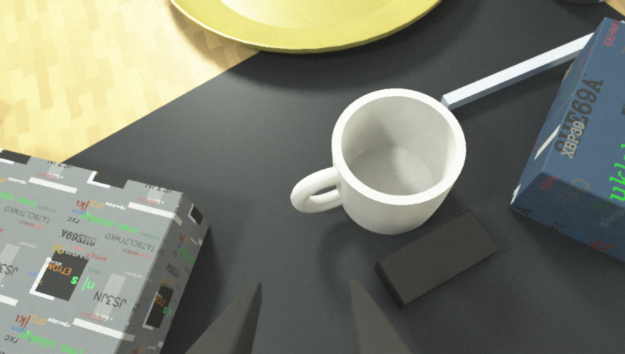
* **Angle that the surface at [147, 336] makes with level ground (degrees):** 90
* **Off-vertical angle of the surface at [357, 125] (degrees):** 1
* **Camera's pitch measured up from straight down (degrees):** 25
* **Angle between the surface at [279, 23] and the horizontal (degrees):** 2
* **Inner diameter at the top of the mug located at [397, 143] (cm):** 6.1
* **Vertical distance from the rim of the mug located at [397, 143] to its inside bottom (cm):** 5.4
